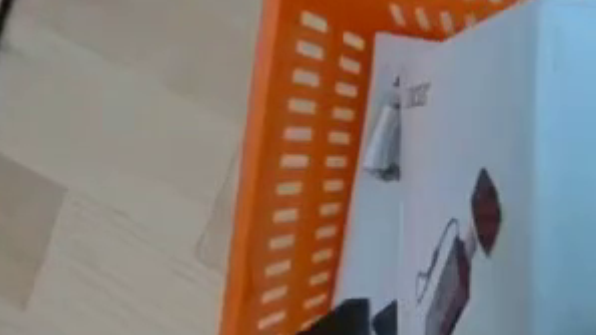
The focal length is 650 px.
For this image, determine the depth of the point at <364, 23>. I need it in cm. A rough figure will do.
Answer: about 19 cm
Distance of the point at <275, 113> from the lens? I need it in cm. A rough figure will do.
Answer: about 16 cm
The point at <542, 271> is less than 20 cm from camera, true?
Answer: yes
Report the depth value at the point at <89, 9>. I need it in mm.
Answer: about 240 mm
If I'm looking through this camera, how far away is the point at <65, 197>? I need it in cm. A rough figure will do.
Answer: about 25 cm
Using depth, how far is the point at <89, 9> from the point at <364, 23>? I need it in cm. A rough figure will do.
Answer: about 10 cm
